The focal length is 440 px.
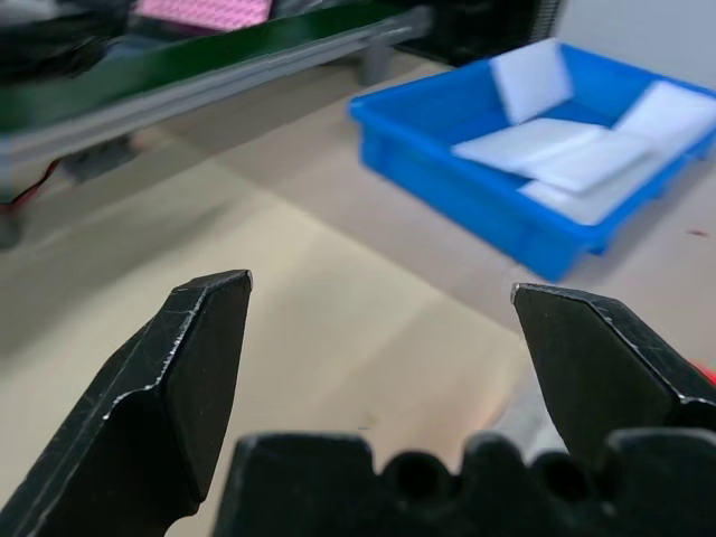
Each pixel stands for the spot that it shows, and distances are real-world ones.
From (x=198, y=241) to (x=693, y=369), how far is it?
31.9cm

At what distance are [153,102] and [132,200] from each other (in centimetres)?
8.5

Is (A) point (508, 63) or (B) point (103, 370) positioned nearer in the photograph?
(B) point (103, 370)

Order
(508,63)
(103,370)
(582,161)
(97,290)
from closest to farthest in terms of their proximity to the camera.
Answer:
(103,370) < (97,290) < (582,161) < (508,63)

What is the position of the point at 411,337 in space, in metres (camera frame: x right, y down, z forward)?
(0.036, 0.045, 0.274)

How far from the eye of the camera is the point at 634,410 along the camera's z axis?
6.4cm

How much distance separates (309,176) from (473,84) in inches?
9.08

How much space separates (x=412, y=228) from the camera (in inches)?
14.01

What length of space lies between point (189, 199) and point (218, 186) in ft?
0.097

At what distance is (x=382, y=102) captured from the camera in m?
0.430

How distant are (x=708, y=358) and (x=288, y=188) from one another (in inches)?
12.89

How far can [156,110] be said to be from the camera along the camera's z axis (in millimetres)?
372

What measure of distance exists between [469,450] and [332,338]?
0.721 ft

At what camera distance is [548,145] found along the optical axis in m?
0.411

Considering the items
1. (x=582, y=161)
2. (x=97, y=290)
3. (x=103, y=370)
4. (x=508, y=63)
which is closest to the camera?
(x=103, y=370)

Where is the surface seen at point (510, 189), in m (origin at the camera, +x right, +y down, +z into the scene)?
(0.108, -0.052, 0.301)

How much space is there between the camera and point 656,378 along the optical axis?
2.42 inches

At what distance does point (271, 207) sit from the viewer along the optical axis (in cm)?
37.0

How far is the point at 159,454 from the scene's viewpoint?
0.062m

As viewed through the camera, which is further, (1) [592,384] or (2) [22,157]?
(2) [22,157]

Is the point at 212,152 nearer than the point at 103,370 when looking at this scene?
No

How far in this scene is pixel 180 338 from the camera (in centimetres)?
6.5

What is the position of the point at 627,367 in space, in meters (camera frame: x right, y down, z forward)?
(0.042, 0.016, 0.066)
